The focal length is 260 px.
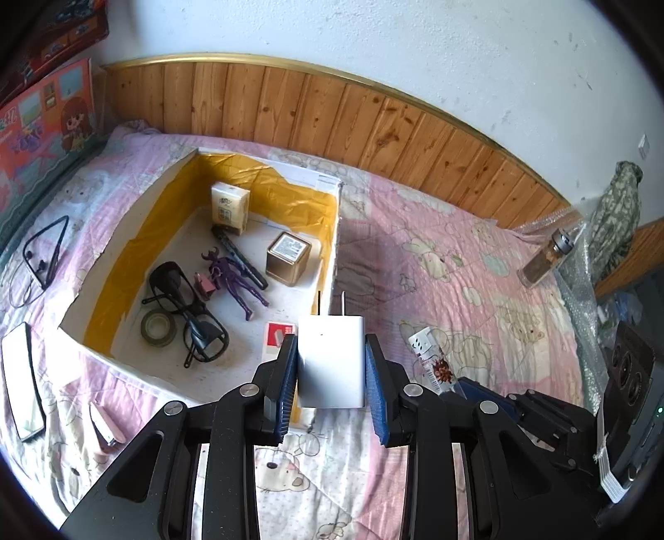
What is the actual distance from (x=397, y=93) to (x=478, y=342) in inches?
21.09

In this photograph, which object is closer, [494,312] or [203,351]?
[203,351]

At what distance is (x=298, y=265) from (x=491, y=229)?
2.110ft

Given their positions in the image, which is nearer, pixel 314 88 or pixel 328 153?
pixel 314 88

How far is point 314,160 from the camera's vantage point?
0.573 metres

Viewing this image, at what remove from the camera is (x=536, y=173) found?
533 mm

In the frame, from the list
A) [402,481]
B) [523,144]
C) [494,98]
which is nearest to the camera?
[402,481]

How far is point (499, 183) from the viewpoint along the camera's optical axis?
58.6 cm

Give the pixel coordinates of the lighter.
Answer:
(431, 357)

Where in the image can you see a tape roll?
(157, 328)

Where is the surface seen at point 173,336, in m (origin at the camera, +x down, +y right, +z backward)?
(0.073, -0.184, -0.258)

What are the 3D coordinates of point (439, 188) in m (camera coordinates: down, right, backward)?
(-0.239, 0.307, -0.633)

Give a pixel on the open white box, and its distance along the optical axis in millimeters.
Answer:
(124, 232), 208 millimeters

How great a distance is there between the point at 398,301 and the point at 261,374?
1.083ft

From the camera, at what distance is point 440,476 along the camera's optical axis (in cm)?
4.1

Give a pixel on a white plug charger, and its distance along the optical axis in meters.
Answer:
(330,357), 0.108 meters

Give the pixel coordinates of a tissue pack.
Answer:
[230,207]

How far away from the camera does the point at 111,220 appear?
322 millimetres

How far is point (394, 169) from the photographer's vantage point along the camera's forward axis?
0.605 metres

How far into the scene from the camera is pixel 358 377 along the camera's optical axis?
0.104 m

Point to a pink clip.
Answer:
(106, 423)

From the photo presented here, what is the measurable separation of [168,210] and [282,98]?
1.235ft

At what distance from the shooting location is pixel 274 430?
0.066 metres
